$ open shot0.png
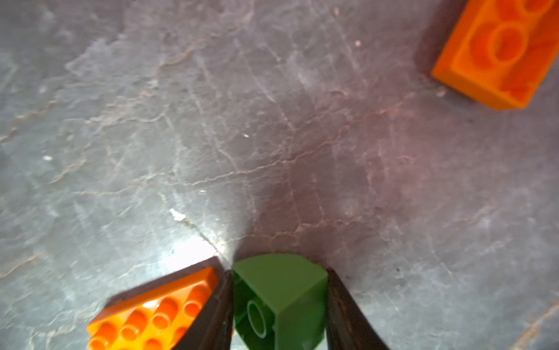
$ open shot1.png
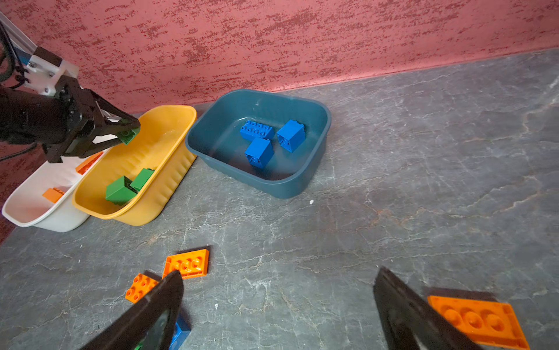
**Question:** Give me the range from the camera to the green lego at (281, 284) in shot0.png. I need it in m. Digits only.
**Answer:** 0.078

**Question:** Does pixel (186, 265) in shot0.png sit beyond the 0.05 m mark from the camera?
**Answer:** Yep.

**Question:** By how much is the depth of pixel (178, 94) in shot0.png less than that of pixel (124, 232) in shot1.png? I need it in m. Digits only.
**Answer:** 0.273

